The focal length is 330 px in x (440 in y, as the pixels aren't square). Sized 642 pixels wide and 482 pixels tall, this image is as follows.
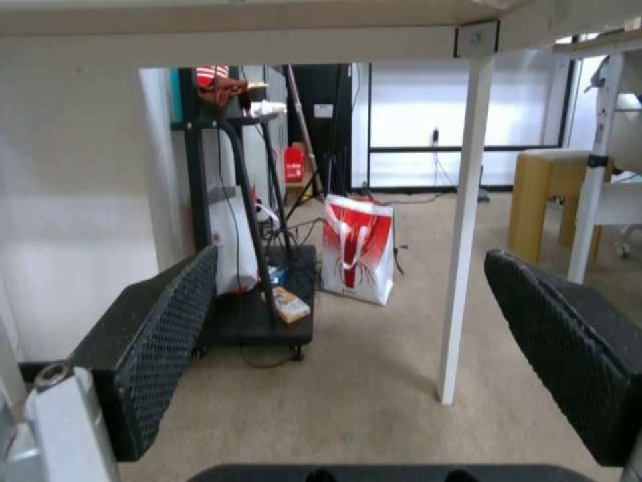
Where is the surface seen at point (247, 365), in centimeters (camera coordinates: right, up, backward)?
(-24.2, -29.6, -104.2)

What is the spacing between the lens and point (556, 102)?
273.1 centimetres

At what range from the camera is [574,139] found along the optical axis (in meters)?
2.582

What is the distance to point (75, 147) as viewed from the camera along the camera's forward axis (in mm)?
827

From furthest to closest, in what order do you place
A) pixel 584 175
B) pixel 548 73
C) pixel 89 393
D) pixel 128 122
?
pixel 548 73 > pixel 584 175 > pixel 128 122 > pixel 89 393

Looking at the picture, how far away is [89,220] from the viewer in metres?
0.874

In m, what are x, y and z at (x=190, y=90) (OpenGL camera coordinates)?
(-0.374, 0.324, -0.914)

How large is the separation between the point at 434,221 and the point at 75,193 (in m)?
2.023

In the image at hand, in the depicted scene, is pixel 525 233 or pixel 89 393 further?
pixel 525 233

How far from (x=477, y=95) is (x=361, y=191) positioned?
225.9 centimetres

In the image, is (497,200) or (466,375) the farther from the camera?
(497,200)

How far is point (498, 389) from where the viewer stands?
92.8 cm

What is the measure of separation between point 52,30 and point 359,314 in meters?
1.072

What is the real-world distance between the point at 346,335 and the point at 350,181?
1.864 m

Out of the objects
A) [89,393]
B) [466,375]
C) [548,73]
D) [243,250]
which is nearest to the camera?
[89,393]

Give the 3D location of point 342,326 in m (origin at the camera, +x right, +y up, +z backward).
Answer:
(0.071, -0.236, -1.222)

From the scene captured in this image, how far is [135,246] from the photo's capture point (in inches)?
35.19

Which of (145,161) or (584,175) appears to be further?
(584,175)

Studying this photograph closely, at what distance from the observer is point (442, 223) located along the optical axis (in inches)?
88.47

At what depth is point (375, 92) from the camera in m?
2.811

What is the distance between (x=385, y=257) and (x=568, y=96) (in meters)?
2.262

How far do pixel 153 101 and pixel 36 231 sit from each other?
0.418 m

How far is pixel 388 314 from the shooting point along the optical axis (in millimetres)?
1284
